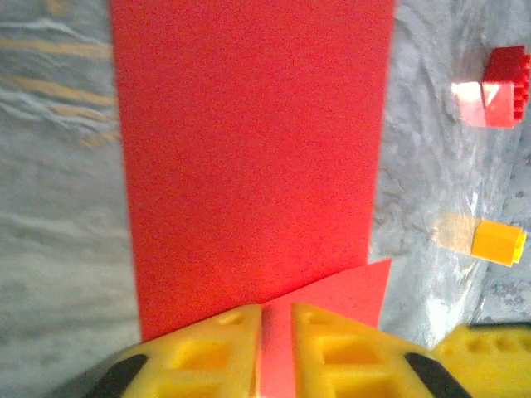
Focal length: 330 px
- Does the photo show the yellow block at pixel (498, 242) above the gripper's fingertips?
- yes
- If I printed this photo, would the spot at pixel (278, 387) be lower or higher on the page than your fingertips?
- lower
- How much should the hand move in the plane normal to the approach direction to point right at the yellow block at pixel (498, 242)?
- right by 23.9 cm, then down by 11.7 cm
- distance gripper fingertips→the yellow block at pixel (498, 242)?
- 34.7 cm
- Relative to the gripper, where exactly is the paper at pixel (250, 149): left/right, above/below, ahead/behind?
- left by 0.6 cm, then up by 4.8 cm, then forward by 1.1 cm
